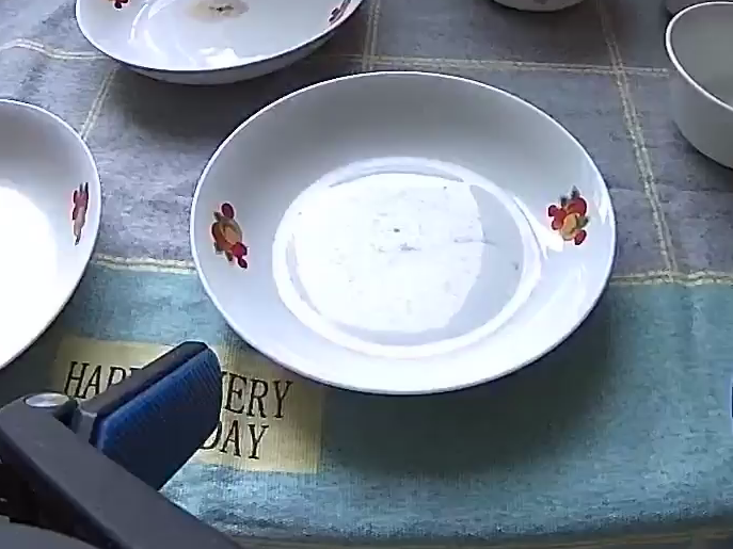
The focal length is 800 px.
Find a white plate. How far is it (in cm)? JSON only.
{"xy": [391, 231], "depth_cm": 36.3}
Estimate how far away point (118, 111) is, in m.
0.413
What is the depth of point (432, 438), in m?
0.296
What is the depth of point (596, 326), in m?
0.340
